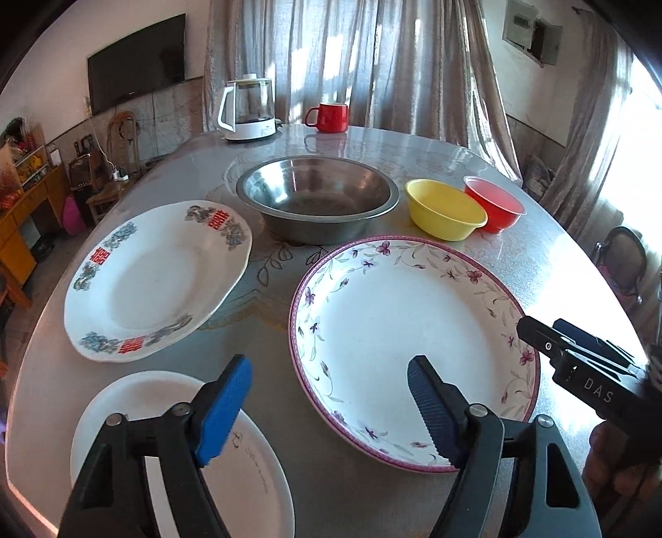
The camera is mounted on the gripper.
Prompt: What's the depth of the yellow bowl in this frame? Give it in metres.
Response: 0.32

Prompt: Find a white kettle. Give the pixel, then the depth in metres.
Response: (248,107), 0.47 metres

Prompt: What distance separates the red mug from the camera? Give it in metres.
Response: 0.58

